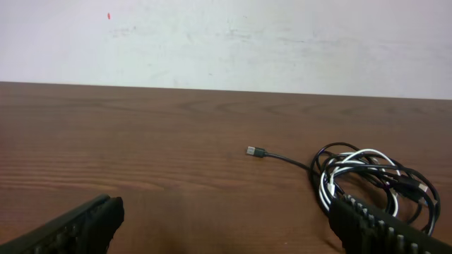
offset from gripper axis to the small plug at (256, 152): Right 4.9 centimetres, down 13.5 centimetres
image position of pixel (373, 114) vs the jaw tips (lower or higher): Higher
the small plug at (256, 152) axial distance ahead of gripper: 25.8 centimetres
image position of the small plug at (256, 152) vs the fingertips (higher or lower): Higher
